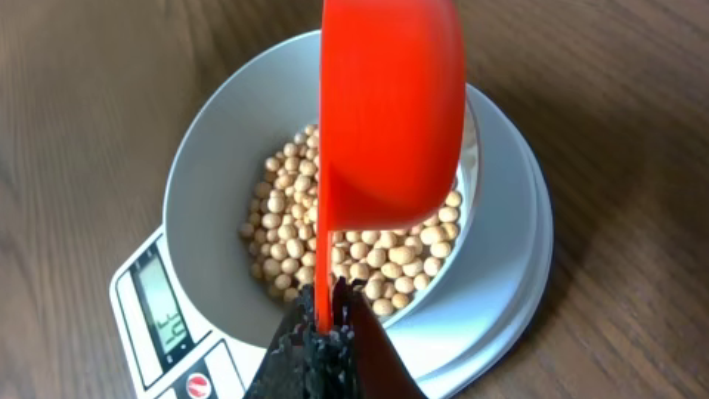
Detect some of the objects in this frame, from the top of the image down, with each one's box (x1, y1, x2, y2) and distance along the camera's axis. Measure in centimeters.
white bowl: [164, 31, 480, 347]; 20.4 cm
beige soybean: [419, 226, 446, 245]; 17.4 cm
beige soybean: [285, 238, 306, 259]; 19.2 cm
beige soybean: [388, 245, 415, 265]; 17.2 cm
beige soybean: [365, 248, 387, 269]; 17.5 cm
beige soybean: [422, 257, 443, 276]; 16.9 cm
beige soybean: [363, 279, 383, 300]; 17.1 cm

